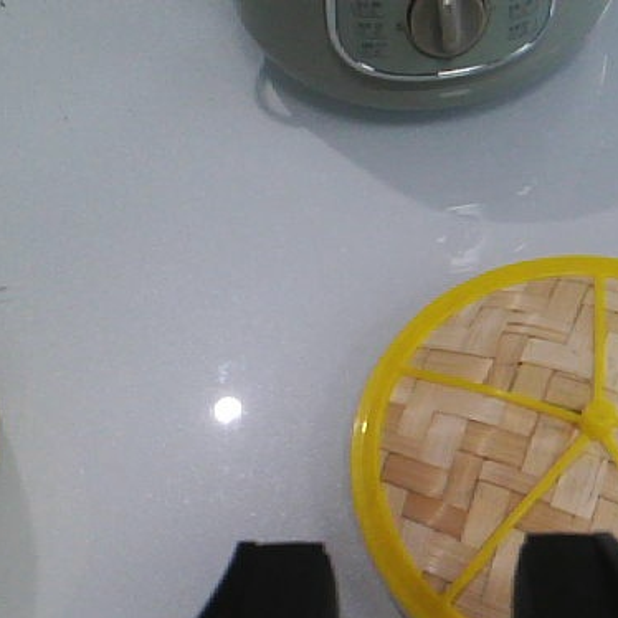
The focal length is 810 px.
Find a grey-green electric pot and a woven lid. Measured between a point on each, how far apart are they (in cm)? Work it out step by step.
Grey-green electric pot: pixel (377, 53), depth ≈ 44.2 cm
Woven lid: pixel (575, 392), depth ≈ 36.4 cm
Difference across the image ≈ 20.4 cm
Depth difference = 44.2 - 36.4 = 7.8 cm
Straight-line distance = √(difference across the image² + depth difference²) = √(20.4² + 7.8²) = 21.8 cm
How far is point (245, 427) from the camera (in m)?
0.409
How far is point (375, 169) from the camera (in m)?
0.493
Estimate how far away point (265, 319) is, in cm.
44.2
